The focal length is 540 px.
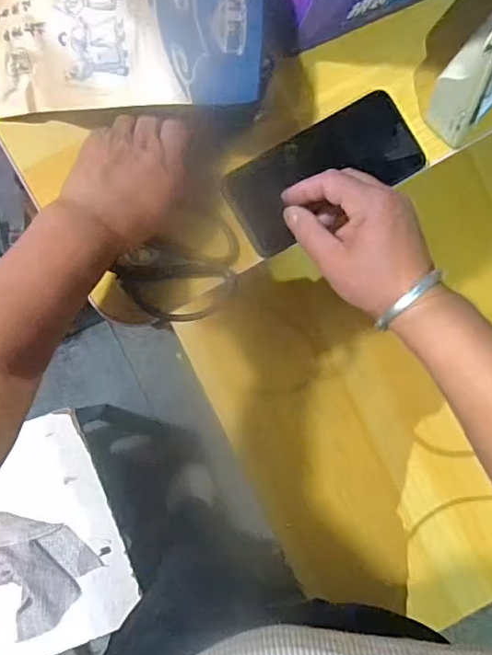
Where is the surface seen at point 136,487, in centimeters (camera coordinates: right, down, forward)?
(-24.2, 35.4, 115.7)

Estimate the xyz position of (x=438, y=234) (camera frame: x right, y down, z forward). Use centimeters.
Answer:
(27.0, -12.9, 81.6)

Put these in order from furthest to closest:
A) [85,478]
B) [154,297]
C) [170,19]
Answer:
[85,478] → [154,297] → [170,19]

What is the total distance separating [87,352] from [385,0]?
0.912 metres

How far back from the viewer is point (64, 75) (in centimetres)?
40.6

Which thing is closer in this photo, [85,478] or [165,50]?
[165,50]

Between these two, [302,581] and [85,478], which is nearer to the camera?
[302,581]

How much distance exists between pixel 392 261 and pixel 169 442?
92.9 cm

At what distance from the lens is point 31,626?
2.362 ft

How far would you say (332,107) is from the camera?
19.33 inches

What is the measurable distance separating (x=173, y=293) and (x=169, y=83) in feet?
0.504

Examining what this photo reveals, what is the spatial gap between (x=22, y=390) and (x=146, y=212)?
154mm

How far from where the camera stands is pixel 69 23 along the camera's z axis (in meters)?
0.392

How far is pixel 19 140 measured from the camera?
0.437 m

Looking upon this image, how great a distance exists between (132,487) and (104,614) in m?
0.424

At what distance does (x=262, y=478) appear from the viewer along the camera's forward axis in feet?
2.324

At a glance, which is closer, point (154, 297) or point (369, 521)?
point (154, 297)

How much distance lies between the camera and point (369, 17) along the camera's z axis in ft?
1.589

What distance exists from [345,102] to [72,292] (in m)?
0.301

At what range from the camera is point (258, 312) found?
728mm

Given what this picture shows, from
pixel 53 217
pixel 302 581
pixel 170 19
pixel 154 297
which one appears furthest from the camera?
pixel 302 581

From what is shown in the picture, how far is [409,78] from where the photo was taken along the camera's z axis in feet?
1.634

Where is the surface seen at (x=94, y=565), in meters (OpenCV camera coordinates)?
(-0.220, 0.346, 0.747)
